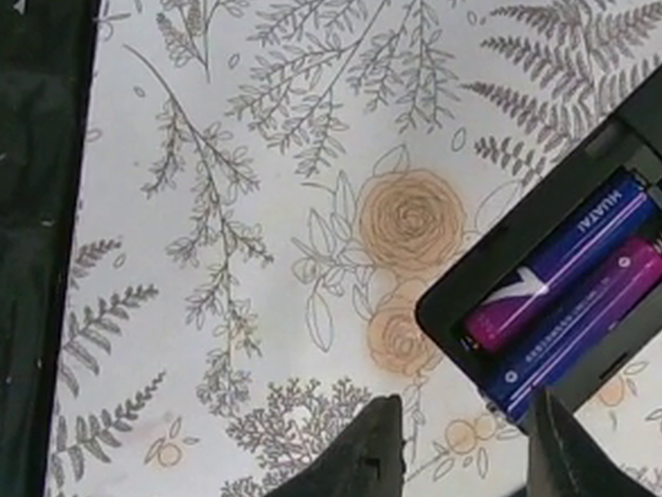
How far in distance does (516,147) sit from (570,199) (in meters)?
0.17

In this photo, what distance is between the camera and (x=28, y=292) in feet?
1.03

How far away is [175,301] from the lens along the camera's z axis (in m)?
0.31

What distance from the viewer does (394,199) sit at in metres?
0.32

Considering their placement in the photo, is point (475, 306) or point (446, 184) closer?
point (475, 306)

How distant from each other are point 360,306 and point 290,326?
26mm

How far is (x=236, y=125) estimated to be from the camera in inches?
12.65

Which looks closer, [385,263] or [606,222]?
[606,222]

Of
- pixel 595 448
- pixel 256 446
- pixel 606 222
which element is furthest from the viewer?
pixel 256 446

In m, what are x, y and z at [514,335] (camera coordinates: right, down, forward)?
(0.035, 0.016, 0.165)

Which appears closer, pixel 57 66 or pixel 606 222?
pixel 606 222

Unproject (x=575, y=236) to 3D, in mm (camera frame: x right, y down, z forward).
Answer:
(46, -2, 163)

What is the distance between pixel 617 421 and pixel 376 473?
24.1cm

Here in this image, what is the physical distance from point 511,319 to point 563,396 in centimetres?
1.8

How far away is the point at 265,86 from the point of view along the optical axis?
1.061 feet

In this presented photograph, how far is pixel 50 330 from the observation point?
313 mm

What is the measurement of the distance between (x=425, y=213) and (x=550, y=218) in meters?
0.16

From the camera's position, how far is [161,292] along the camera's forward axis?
314 millimetres

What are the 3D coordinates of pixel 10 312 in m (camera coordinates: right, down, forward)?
(-0.105, 0.022, 0.312)

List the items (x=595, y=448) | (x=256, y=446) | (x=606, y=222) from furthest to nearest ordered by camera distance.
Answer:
(x=256, y=446) > (x=606, y=222) > (x=595, y=448)

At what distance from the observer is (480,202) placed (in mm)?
326

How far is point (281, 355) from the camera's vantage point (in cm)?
31.6

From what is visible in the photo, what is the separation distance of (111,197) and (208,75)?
0.05 metres
